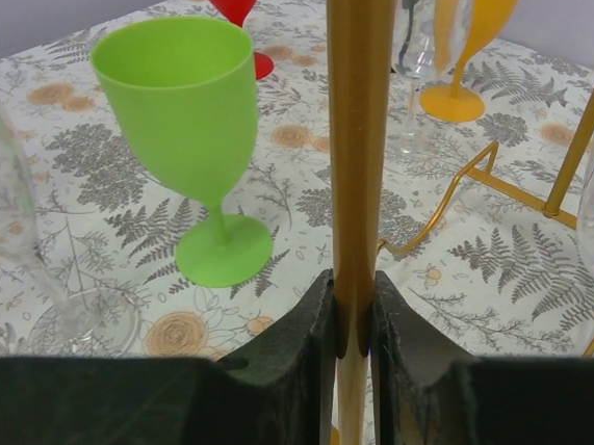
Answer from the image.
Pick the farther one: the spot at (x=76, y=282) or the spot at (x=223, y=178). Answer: the spot at (x=76, y=282)
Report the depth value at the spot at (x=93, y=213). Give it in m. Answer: ~0.403 m
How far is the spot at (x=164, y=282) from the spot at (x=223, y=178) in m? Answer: ~0.114 m
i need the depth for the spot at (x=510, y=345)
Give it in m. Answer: ~0.294 m
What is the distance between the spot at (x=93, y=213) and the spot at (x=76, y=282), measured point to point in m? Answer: ~0.073 m
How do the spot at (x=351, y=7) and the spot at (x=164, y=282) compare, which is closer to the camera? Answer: the spot at (x=351, y=7)
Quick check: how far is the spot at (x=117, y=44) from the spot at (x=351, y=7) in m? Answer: ~0.235 m
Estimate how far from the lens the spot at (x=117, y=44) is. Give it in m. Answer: ~0.263 m
